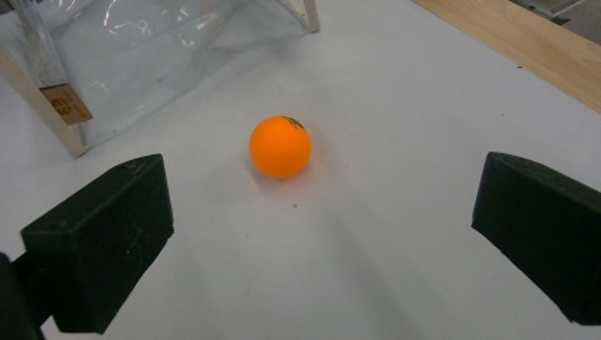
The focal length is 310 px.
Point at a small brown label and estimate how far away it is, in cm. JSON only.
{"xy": [65, 105], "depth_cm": 21.1}
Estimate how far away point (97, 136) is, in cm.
24.7
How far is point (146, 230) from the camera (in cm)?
7.6
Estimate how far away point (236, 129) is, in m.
0.240
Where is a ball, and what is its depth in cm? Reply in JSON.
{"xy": [281, 146], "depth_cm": 18.6}
